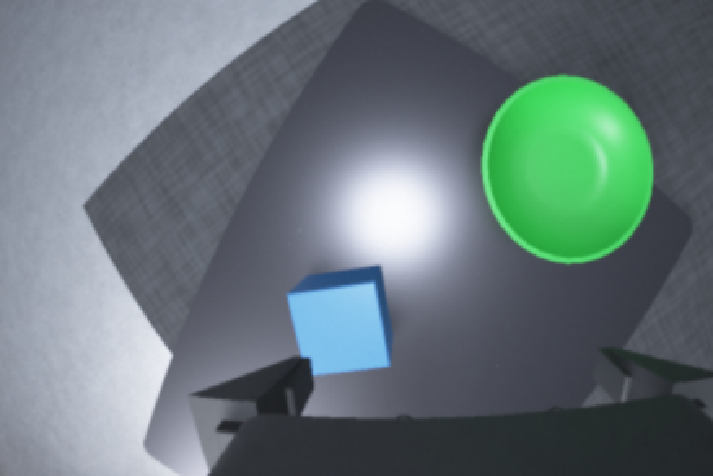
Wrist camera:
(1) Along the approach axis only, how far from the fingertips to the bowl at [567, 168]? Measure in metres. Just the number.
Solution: 0.135
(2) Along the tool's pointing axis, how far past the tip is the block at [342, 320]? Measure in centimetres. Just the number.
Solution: 8.5
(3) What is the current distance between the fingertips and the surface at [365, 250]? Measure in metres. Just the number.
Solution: 0.146
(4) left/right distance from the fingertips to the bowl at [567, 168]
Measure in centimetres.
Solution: 8.6 right
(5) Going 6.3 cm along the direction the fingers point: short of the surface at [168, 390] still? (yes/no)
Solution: Yes.
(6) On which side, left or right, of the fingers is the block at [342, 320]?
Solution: left
